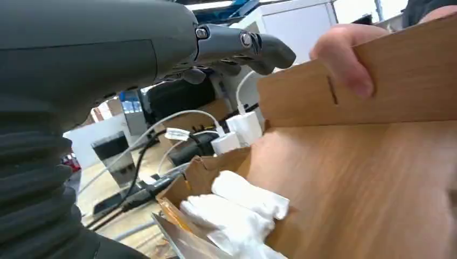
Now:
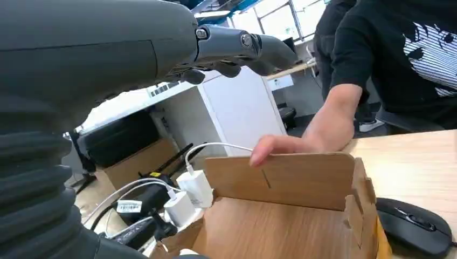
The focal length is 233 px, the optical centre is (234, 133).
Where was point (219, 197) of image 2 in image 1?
[272, 128]
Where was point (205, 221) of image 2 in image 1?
[252, 150]
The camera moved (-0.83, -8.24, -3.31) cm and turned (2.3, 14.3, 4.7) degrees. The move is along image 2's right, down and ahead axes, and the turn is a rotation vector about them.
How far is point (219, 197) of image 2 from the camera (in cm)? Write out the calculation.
In image 1: (272, 128)
Lens distortion: small
Corrected for the turn = (272, 128) rotated by (-2.3, -14.3, -4.7) degrees = (213, 137)
Parallax in y = 137 - 197 = -60 px
Pixels from centre = 137 - 133 = 4 px
Depth = (focal length * move down - pixels from centre * move ahead) / parallax = (233 * (-8.24) - 4 * (-3.31)) / (-60) = (-1919.92 - (-13.24)) / (-60) = -1906.68 / (-60) = 31.8 cm
